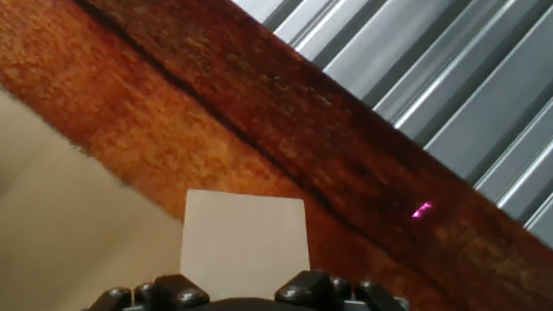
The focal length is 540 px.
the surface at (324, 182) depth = 0.338 meters
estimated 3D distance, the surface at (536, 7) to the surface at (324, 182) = 0.176 meters
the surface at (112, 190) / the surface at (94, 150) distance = 0.027 meters
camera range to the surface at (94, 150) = 0.330 meters
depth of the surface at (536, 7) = 0.350 meters
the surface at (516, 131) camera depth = 0.347 meters
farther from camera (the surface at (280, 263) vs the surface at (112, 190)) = The surface at (112, 190)
